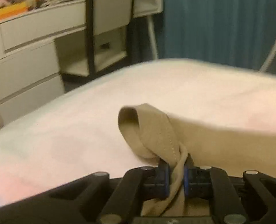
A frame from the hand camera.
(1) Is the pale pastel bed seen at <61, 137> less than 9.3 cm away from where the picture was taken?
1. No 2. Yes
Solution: 1
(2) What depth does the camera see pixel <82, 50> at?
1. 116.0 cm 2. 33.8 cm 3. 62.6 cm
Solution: 1
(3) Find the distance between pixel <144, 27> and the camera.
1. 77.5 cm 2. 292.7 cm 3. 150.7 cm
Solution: 3
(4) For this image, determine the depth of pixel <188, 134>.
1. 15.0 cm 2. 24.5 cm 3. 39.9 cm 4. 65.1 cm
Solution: 1
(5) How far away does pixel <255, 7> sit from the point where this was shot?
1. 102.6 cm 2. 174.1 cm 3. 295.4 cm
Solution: 1
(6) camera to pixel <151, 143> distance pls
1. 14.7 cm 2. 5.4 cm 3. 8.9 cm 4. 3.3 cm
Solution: 1
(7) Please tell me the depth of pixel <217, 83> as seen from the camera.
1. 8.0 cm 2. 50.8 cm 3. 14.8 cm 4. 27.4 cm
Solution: 4
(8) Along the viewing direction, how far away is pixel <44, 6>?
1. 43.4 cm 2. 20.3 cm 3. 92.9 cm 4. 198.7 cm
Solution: 3
